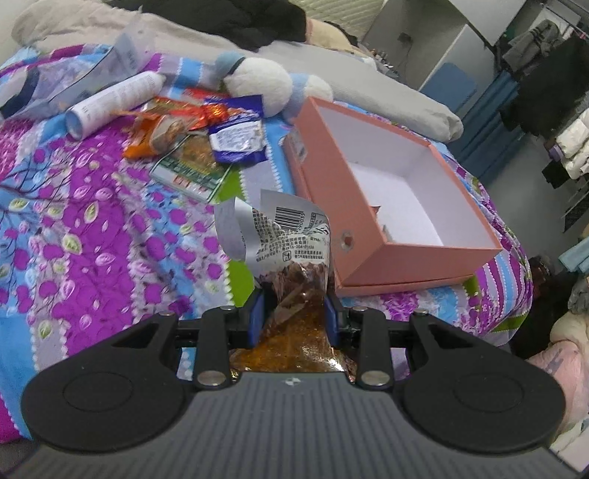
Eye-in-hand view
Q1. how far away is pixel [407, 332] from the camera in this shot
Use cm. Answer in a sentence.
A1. Its depth is about 9.4 cm.

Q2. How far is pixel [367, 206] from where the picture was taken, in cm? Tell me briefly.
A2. Somewhere near 28.9 cm.

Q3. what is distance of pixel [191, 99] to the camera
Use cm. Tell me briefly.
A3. Close to 47.4 cm.

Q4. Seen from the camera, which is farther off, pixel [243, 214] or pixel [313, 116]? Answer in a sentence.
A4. Pixel [313, 116] is the farther one.

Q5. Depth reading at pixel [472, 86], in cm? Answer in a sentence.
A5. I'd estimate 138.9 cm.

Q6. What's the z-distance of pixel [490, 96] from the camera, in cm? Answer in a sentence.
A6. The depth is 180.3 cm.

